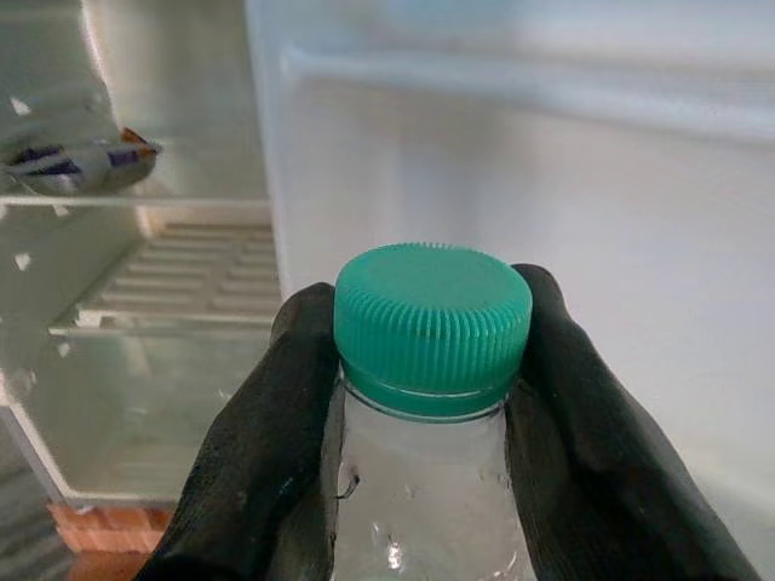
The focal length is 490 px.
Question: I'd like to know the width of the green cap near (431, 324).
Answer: About 29 mm, judging by the image.

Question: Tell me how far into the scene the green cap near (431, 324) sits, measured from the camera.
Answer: 65 mm.

